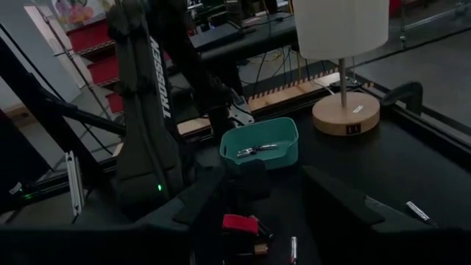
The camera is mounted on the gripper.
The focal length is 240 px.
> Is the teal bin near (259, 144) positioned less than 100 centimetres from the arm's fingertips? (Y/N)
Y
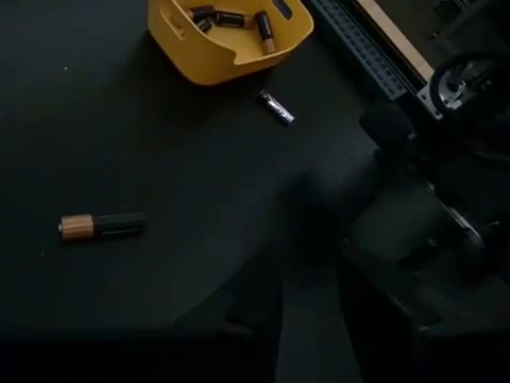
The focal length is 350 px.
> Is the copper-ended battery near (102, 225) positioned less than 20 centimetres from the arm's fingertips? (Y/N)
Y
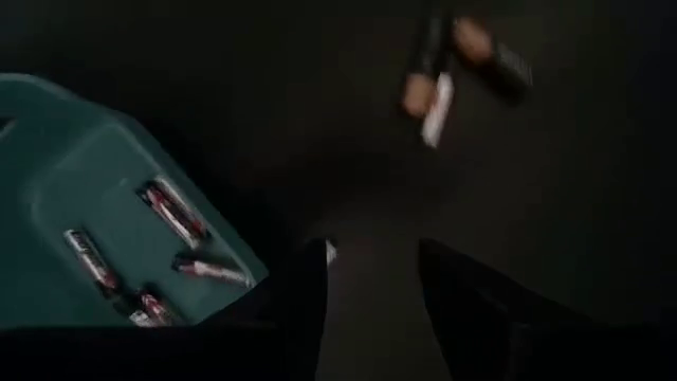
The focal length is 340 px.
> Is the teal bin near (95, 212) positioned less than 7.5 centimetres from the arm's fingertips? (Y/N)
N
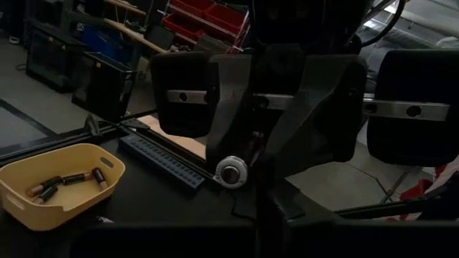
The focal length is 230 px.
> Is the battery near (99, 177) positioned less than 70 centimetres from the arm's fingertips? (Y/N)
Y
